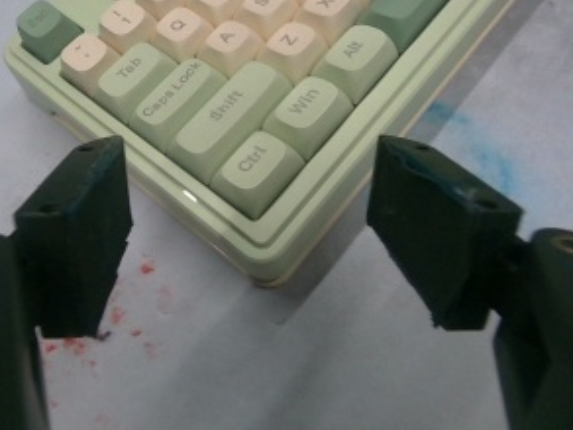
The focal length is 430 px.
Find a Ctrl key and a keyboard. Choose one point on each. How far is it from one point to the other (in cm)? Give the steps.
Ctrl key: pixel (263, 165), depth ~ 11.7 cm
Keyboard: pixel (250, 63), depth ~ 13.3 cm
Gap in the image plane ~ 3.3 cm
Depth gap = 13.3 - 11.7 = 1.6 cm
Distance = sqrt(gap in the image plane**2 + depth gap**2) = sqrt(3.3**2 + 1.6**2) = 3.7 cm
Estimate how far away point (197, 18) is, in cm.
14.7
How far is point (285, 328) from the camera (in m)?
0.124
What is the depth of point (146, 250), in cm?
14.7
